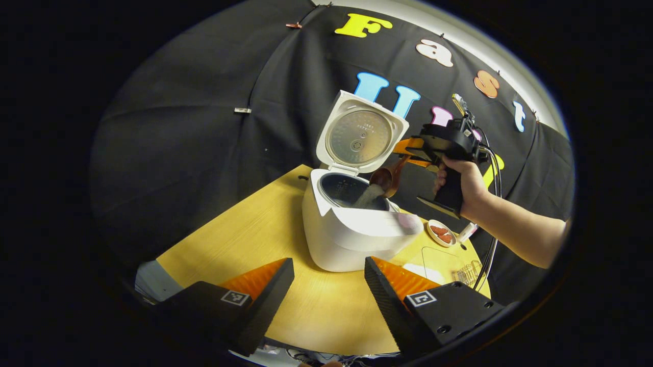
> Which one is farther, camera-wise: the surface at <280, 192> or the surface at <326, 248>?
The surface at <280, 192>
> Estimate the distance between the camera and the surface at <264, 148>. No need to be exact.
Approximately 34 inches
> How far does the surface at <359, 166> lie from the point of view of this shot? No need to be exact.
Approximately 21 inches
> Estimate the real-world distance between the surface at <363, 281> and the surface at <359, 166>. No need to be exact.
Approximately 16 inches
> How far from the camera would you say the surface at <249, 96> is? No need to be exact.
Approximately 27 inches
> camera to the surface at <363, 281> distance pls
No need to be exact.
Approximately 13 inches
